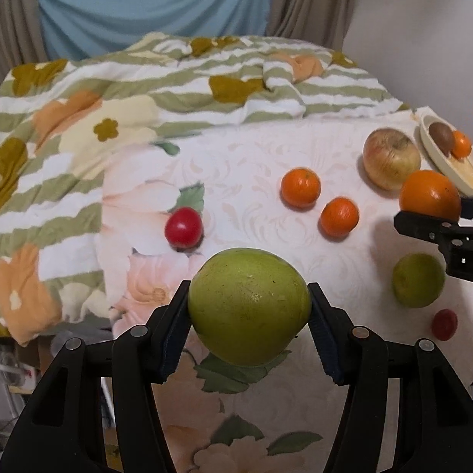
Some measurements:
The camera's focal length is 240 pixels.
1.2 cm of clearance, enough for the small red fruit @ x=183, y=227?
no
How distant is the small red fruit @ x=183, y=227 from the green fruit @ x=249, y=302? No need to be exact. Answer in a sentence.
The green fruit @ x=249, y=302 and the small red fruit @ x=183, y=227 sit about 11 cm from each other.
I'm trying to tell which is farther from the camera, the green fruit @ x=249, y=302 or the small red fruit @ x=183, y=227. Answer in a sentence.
Between the green fruit @ x=249, y=302 and the small red fruit @ x=183, y=227, the object deeper in the scene is the small red fruit.
